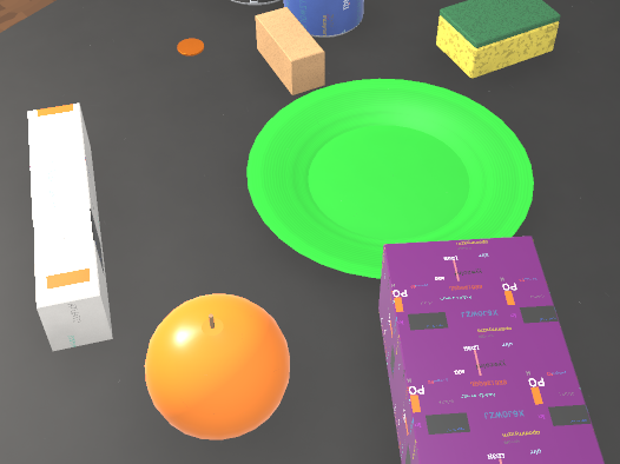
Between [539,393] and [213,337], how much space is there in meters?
0.18

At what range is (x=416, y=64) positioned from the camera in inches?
30.44

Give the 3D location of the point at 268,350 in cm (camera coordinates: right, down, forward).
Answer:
(-2.3, 6.6, 49.7)

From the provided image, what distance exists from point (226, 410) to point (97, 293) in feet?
0.40

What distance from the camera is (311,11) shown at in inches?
30.56

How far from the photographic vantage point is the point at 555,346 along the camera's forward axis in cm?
49.4

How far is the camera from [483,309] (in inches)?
20.15

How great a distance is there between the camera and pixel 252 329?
497mm

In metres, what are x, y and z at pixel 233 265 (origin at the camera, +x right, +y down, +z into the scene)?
(-0.053, 0.023, 0.622)

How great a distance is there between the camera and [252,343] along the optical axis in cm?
49.2

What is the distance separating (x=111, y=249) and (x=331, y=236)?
0.16 m

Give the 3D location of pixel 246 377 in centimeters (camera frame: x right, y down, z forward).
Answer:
(-3.4, 7.9, 48.5)

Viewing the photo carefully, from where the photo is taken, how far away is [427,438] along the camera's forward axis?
18.03 inches

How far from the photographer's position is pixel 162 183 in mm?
677

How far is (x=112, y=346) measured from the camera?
57.8 centimetres
